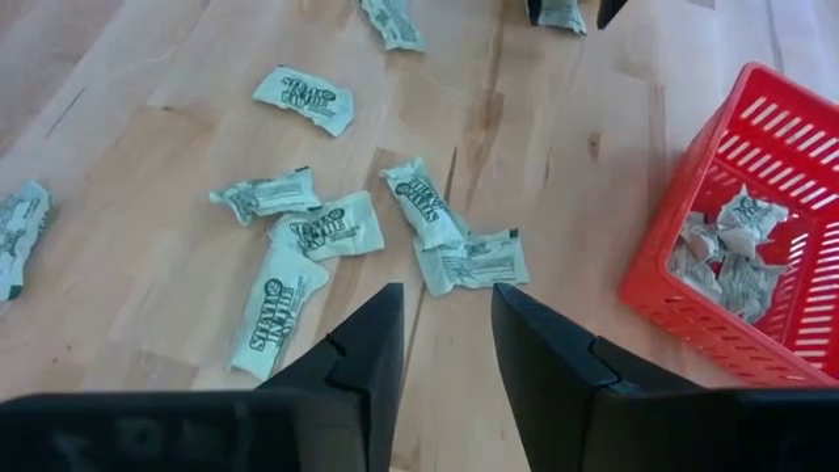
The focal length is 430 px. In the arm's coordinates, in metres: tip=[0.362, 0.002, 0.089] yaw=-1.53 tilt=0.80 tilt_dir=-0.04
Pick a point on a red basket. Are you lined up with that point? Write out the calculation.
Red basket: pixel (764, 146)
Where the gripper would land if lowered vertically: (421, 364)
Gap right in the image ≈ 0.201 m
Gap up in the image ≈ 0.123 m
Image right, in the arm's axes = (cos(yaw), sin(yaw)) = (cos(-1.53), sin(-1.53)) = (0.041, -0.999)
Image up, in the arm's axes = (-sin(yaw), cos(yaw)) = (0.999, 0.041)
Move = gap right × image right + gap up × image up = 0.201 × (0.041, -0.999) + 0.123 × (0.999, 0.041) = (0.131, -0.196) m
Goal = tip + move = (0.362, 0.002) + (0.131, -0.196) = (0.493, -0.194) m
Distance to move = √(0.131² + (-0.196)²) = 0.236 m
Lined up (within 0.02 m)? 0.236 ≥ 0.02, so no
